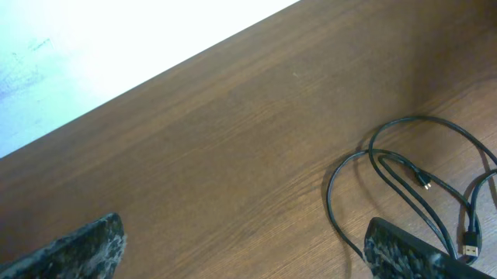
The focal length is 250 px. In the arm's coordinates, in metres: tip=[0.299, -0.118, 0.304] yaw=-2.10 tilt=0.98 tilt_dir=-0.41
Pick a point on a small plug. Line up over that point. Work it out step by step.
Small plug: at (470, 237)
Going straight down, the gripper lands at: (285, 267)
Error right in the picture ~ 0.254 m
Error up in the picture ~ 0.036 m
Picture right, in the arm's axes = (cos(yaw), sin(yaw)) = (cos(-2.10), sin(-2.10)) = (-0.505, -0.863)
Picture up, in the arm's axes = (-sin(yaw), cos(yaw)) = (0.863, -0.505)
Move = error right * picture right + error up * picture up = 0.254 * (-0.505, -0.863) + 0.036 * (0.863, -0.505) = (-0.097, -0.237) m
Target = tip + move = (0.299, -0.118) + (-0.097, -0.237) = (0.202, -0.355) m
Length of the move = sqrt((-0.097)**2 + (-0.237)**2) = 0.256 m
Lined up before moving (within 0.02 m)? 0.256 >= 0.02, so no
